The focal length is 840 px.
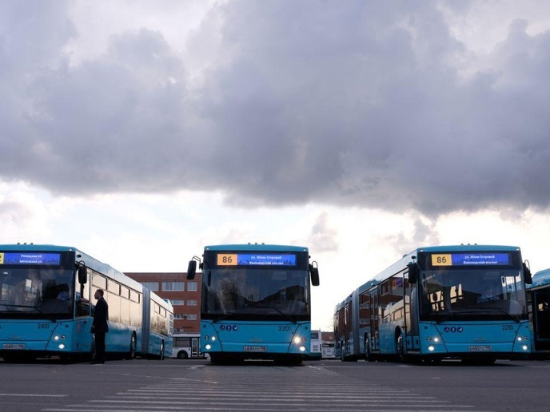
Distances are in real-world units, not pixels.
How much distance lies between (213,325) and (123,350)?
836cm

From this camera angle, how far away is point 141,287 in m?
32.9

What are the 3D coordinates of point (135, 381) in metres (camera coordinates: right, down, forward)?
(-2.15, 2.70, 12.94)

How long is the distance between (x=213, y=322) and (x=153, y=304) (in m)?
15.1

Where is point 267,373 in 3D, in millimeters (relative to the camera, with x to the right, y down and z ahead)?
(-150, 3300, 16594)

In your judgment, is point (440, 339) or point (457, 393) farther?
point (440, 339)

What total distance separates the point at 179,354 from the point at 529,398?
64453 millimetres

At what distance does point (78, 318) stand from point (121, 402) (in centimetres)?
1414

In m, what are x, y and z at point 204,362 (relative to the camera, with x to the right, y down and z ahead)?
(-2.38, 5.26, 28.31)

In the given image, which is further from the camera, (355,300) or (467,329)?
(355,300)

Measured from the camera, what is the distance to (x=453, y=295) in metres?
21.9

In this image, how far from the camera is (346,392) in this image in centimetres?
1070

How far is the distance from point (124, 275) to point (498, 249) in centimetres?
1357

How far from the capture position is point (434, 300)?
72.0 ft

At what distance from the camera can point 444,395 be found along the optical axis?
1030 cm

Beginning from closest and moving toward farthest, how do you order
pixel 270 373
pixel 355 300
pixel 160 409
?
pixel 160 409, pixel 270 373, pixel 355 300

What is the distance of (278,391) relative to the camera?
10713mm

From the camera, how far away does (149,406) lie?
27.2 feet

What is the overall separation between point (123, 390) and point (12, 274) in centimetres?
1228

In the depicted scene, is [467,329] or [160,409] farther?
[467,329]

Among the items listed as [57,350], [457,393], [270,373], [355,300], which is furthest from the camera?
[355,300]

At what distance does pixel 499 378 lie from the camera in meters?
14.7

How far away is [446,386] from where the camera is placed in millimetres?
12344
